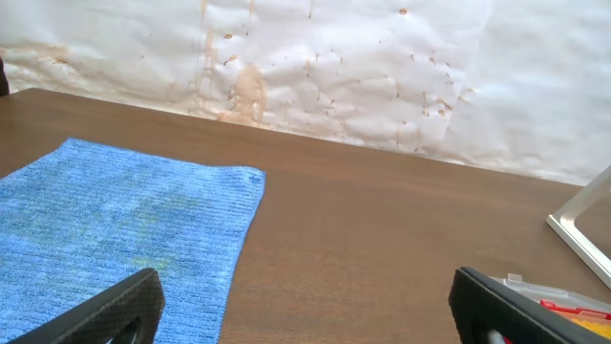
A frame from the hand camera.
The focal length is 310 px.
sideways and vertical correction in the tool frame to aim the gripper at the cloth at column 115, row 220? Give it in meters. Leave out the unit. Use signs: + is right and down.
(-0.213, 0.122)
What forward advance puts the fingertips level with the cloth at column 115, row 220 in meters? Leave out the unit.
0.193
